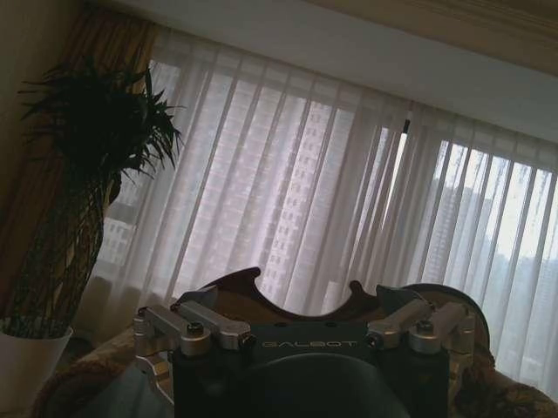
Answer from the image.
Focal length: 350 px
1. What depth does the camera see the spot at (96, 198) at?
1.76 m
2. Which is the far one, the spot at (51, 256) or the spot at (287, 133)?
the spot at (287, 133)
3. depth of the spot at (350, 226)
2.50 m
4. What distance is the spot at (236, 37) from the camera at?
2.25 m
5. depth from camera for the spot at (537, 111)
2.09 m
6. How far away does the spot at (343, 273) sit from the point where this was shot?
2.47 m
